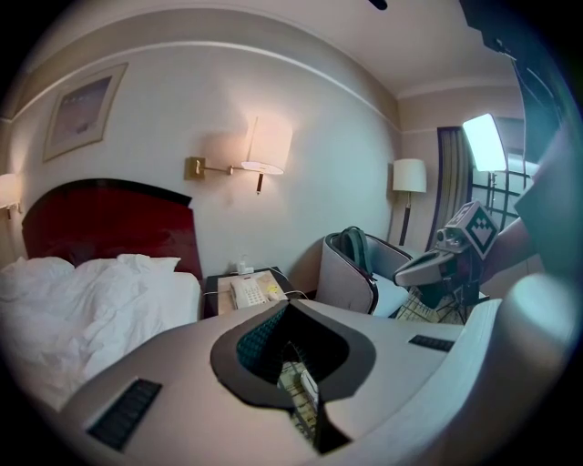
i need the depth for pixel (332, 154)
106.7 cm.
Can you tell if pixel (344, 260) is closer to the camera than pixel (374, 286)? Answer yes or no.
No.
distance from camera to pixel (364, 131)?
119.4 cm.
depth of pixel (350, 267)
80.1 cm.
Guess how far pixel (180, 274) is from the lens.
67.3 cm.
